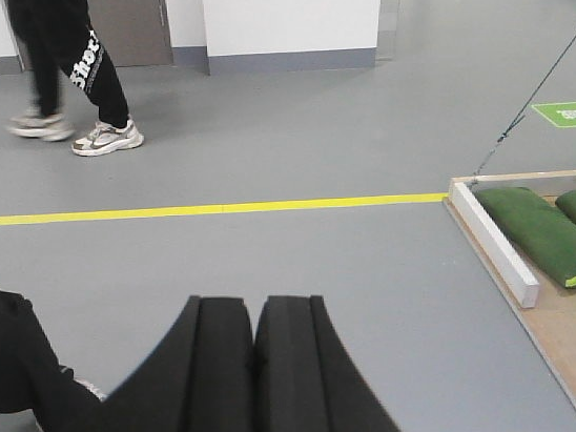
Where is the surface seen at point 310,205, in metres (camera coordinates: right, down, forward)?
(0.078, -0.037, 1.822)

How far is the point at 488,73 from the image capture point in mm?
2846

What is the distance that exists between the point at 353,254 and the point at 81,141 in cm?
132.0

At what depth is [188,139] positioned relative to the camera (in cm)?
230.2

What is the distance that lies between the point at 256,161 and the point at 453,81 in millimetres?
1282

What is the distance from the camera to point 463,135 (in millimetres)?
2245

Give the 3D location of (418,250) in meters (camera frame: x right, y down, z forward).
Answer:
(0.391, 0.104, 1.596)

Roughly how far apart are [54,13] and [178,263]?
104.2 cm

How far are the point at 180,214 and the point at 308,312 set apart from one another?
1.715 meters

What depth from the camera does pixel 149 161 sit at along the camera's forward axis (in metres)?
2.137

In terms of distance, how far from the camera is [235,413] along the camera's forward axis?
0.090 m

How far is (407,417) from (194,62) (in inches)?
102.57

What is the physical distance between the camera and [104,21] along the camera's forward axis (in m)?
3.037

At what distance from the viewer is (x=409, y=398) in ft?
3.832

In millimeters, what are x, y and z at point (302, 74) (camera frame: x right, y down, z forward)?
(80, -811, 2956)

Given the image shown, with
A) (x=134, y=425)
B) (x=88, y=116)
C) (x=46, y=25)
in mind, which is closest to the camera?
(x=134, y=425)

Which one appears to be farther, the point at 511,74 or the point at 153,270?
the point at 511,74

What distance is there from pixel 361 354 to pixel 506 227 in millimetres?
642

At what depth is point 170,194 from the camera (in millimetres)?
1903

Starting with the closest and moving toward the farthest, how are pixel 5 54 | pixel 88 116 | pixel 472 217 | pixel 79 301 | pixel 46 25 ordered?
1. pixel 79 301
2. pixel 472 217
3. pixel 46 25
4. pixel 88 116
5. pixel 5 54

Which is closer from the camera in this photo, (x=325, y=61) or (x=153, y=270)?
(x=153, y=270)

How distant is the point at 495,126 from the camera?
2.296 meters
